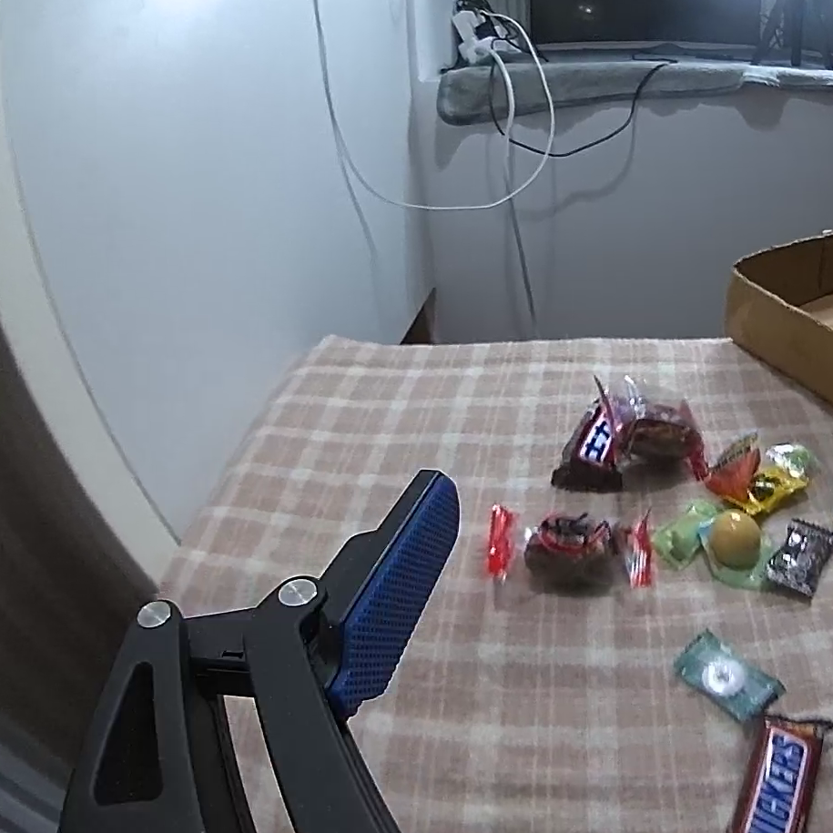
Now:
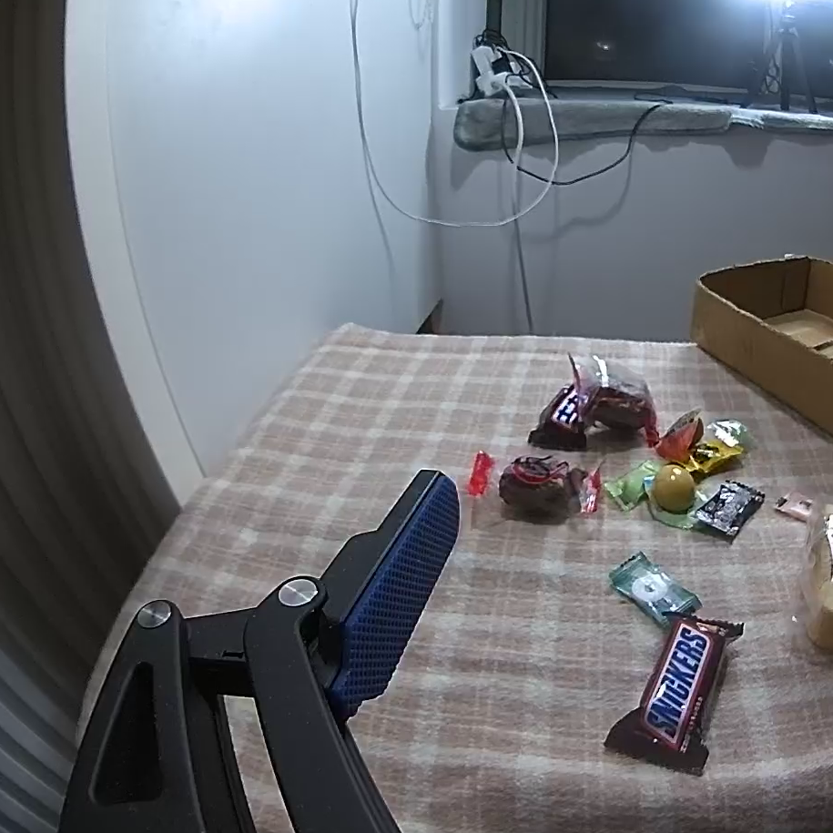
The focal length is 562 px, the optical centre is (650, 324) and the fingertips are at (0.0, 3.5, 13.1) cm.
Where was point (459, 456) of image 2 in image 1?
[470, 507]
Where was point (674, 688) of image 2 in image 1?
[773, 810]
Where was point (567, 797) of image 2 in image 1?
out of view
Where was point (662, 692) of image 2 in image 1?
[758, 817]
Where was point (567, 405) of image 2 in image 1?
[596, 436]
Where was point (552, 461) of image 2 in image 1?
[588, 521]
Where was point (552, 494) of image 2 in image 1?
[591, 563]
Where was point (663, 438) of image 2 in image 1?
[713, 469]
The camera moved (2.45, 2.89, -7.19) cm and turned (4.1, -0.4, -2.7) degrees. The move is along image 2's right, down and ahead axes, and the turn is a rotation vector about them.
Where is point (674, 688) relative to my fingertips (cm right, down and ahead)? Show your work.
Match in image 1: (773, 810)
Lens distortion: too large to triangulate
Depth ≈ 19.4 cm
Right of the camera ≈ 1.0 cm
Down from the camera ≈ 14.8 cm
From the fingertips = (right, down, depth) - fingertips = (1.0, 14.8, 19.4) - (0.0, 3.5, 13.1) = (1.0, 11.3, 6.3) cm
Between the fingers? no
